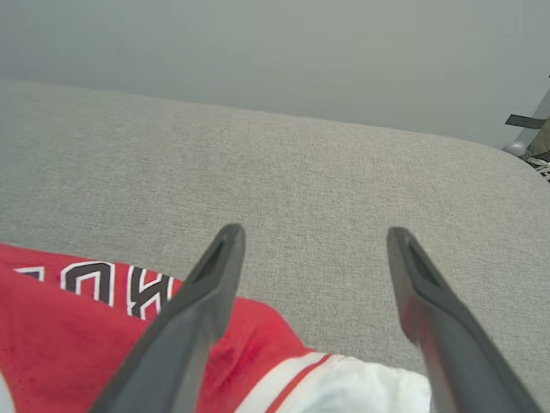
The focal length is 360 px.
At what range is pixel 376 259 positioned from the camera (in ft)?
0.852

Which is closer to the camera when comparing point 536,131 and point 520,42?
point 520,42

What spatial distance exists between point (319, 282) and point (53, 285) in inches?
5.90

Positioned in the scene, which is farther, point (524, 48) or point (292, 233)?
point (524, 48)

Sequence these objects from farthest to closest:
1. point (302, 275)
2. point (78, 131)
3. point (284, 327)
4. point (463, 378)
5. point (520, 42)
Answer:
1. point (520, 42)
2. point (78, 131)
3. point (302, 275)
4. point (284, 327)
5. point (463, 378)

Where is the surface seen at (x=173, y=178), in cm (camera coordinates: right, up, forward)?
(-8.1, 2.2, 29.6)

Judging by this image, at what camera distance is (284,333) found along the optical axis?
0.192m

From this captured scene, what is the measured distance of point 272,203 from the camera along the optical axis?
0.943 feet

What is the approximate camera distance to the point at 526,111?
1.850 feet

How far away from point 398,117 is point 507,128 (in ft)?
0.633

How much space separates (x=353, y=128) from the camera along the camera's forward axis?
0.396 meters

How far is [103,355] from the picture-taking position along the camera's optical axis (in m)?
0.156

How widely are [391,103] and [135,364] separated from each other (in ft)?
1.975

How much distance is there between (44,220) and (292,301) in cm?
17.9

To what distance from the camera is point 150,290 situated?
7.53 inches

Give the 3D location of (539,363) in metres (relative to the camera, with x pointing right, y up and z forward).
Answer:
(0.172, -0.103, 0.220)

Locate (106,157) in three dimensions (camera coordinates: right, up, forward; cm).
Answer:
(-13.9, 4.1, 30.7)

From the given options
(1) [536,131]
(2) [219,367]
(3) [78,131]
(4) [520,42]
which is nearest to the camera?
(2) [219,367]

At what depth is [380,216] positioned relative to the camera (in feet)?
0.952

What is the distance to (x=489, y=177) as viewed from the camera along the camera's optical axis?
1.151ft

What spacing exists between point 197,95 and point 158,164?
35.7cm

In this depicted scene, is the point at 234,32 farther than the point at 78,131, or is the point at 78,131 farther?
the point at 234,32

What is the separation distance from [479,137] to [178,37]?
53.2 cm
